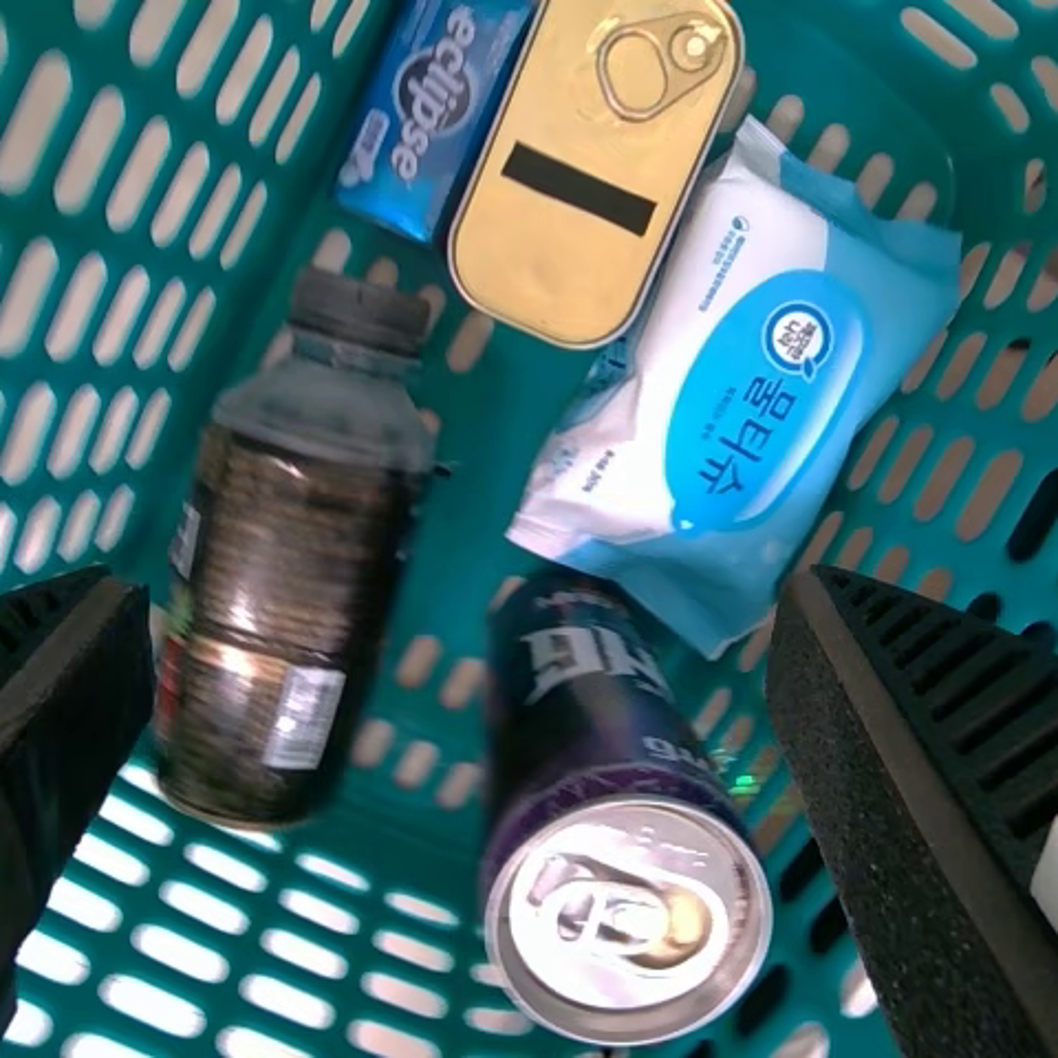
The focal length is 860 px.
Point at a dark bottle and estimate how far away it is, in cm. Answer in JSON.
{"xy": [316, 450], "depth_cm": 22.9}
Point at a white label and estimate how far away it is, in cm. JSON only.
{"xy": [311, 693], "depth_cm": 24.3}
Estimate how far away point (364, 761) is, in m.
0.319
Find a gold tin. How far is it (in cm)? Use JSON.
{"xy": [620, 87], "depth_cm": 23.0}
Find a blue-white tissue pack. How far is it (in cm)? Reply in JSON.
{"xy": [684, 474], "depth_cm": 24.6}
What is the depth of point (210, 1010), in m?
0.233
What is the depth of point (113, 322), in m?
0.214
